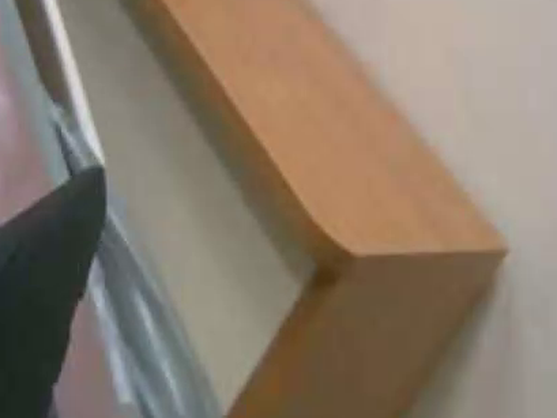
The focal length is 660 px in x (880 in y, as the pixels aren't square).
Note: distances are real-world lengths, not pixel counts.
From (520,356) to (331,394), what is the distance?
243 mm

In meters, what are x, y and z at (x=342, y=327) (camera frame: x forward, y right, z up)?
(0.403, 0.039, -0.052)

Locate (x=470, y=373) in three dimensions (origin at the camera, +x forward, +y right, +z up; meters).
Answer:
(0.646, 0.186, -0.118)

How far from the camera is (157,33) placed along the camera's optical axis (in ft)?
1.42

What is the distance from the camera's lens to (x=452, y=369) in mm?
657

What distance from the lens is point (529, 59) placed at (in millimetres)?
617

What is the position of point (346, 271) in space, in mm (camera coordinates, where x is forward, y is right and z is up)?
(359, 37, -24)

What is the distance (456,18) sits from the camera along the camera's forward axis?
0.66 meters

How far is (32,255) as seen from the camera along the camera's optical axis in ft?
0.35

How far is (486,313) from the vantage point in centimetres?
63.8

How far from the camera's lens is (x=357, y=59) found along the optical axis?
71.9 centimetres

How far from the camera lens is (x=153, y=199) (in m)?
0.43

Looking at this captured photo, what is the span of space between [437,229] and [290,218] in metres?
0.18

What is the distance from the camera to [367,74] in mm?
703

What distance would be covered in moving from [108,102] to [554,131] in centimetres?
40.2

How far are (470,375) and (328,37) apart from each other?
0.29 meters
